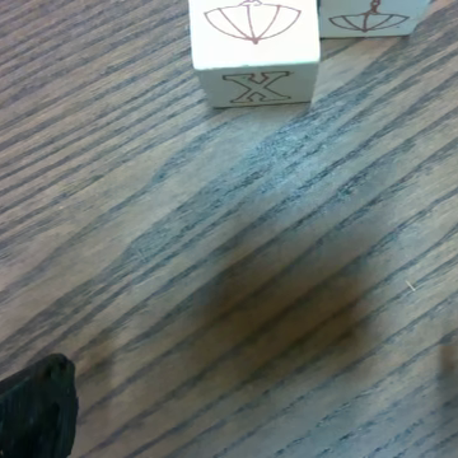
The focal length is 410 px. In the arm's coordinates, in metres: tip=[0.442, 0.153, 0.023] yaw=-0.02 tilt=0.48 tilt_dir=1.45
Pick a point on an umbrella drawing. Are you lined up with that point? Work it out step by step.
Umbrella drawing: pixel (253, 20)
Going straight down, the gripper lands at: (286, 350)
Gap right in the picture ≈ -0.010 m
Gap up in the picture ≈ 0.082 m
Picture right, in the arm's axes = (cos(yaw), sin(yaw)) = (cos(-0.02), sin(-0.02)) = (1.000, -0.020)
Picture up, in the arm's axes = (-sin(yaw), cos(yaw)) = (0.020, 1.000)
Move = gap right × picture right + gap up × picture up = -0.010 × (1.000, -0.020) + 0.082 × (0.020, 1.000) = (-0.008, 0.082) m
Target = tip + move = (0.442, 0.153) + (-0.008, 0.082) = (0.434, 0.235) m
Distance to move = √((-0.008)² + 0.082²) = 0.082 m
Lined up (within 0.02 m)? 0.082 ≥ 0.02, so no
